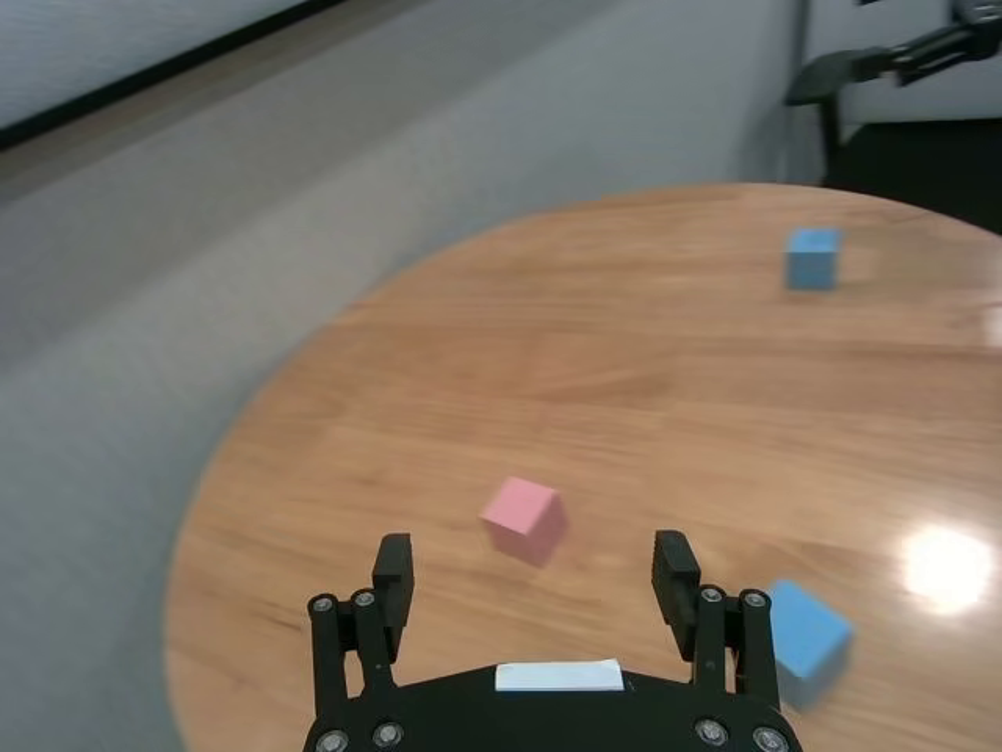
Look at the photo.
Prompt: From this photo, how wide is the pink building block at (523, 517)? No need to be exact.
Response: 42 mm.

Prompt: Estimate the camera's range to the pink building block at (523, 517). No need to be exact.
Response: 311 mm.

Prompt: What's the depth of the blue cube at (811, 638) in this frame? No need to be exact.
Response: 227 mm.

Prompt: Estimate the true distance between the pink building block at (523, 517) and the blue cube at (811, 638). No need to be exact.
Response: 136 mm.

